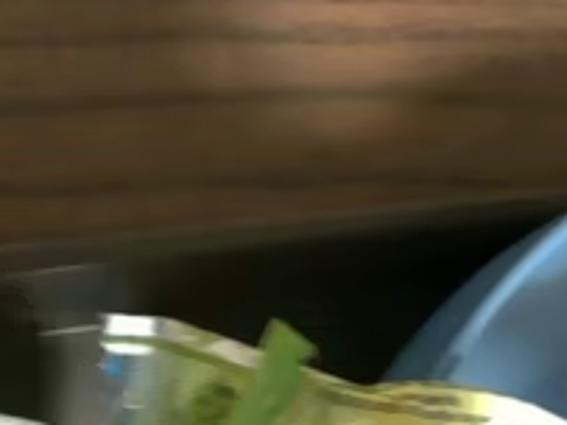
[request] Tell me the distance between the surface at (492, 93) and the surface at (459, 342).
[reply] 89 mm.
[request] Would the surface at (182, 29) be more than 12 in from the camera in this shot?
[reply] No.
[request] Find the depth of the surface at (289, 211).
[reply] 177 mm.
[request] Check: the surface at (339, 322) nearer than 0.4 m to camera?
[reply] Yes.
